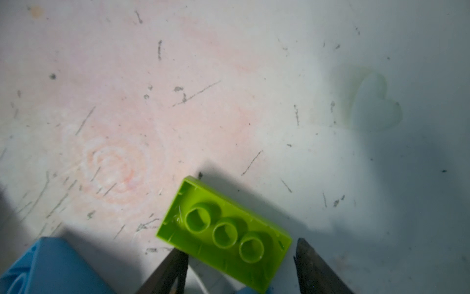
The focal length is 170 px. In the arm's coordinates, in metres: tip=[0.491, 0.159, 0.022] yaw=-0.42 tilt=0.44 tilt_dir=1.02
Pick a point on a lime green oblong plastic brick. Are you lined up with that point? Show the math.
Lime green oblong plastic brick: pixel (208, 227)
Spot straight below the gripper: (236, 248)
Offset right in the image: about -0.015 m
Offset up in the image: about 0.015 m
Image right, in the arm's axes = (cos(yaw), sin(yaw)) = (cos(-0.42), sin(-0.42)) = (0.913, -0.408)
Image up, in the arm's axes = (-sin(yaw), cos(yaw)) = (0.408, 0.913)
Move = offset right * image right + offset up * image up = -0.015 * (0.913, -0.408) + 0.015 * (0.408, 0.913) = (-0.008, 0.020) m
Goal = tip + move = (0.491, 0.159) + (-0.008, 0.020) = (0.483, 0.179) m
Length of the move = sqrt((-0.008)^2 + 0.020^2) = 0.022 m
Lined up (within 0.02 m)? 0.022 >= 0.02, so no
